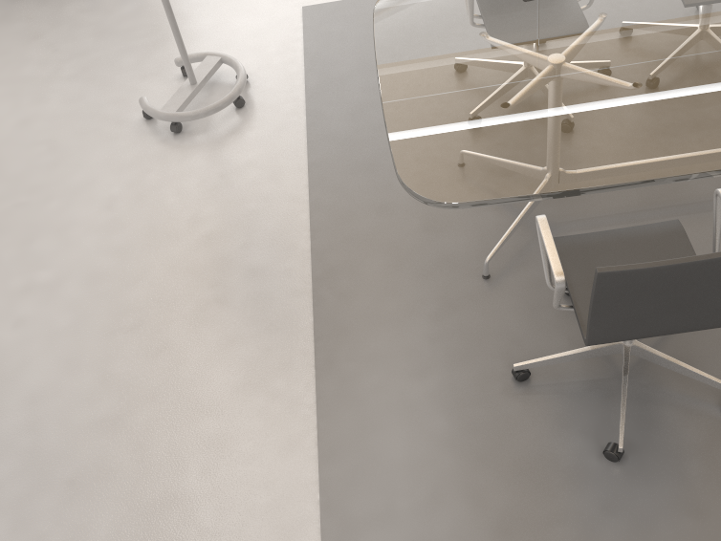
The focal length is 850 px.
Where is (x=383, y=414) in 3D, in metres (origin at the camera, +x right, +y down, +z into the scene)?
(0.08, 0.49, 2.88)

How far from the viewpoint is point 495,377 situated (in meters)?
2.92

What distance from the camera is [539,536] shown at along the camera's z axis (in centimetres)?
251

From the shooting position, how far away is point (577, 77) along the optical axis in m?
2.80

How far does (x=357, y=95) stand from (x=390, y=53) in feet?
3.56

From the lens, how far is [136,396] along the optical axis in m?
3.09

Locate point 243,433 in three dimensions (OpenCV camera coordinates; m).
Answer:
(-0.40, 0.56, 2.92)

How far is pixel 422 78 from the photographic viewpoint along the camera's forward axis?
292cm

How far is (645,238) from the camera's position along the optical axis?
268cm

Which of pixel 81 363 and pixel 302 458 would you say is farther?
pixel 81 363

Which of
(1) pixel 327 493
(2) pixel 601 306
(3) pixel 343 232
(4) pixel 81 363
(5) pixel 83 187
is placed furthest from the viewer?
(5) pixel 83 187

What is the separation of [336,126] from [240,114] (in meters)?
0.52

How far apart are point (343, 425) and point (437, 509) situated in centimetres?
44

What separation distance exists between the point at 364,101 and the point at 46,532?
93.1 inches

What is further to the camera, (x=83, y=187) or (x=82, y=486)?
(x=83, y=187)

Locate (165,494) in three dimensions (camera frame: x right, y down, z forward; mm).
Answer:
(-639, 737, 2798)

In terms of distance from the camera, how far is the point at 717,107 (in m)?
2.60

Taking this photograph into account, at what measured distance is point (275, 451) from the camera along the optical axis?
2.85 meters

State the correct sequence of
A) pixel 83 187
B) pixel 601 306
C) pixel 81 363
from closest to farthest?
pixel 601 306, pixel 81 363, pixel 83 187

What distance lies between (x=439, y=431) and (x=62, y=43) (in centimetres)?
339

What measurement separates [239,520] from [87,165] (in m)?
2.09

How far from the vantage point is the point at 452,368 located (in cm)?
296

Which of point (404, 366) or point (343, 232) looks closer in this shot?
point (404, 366)
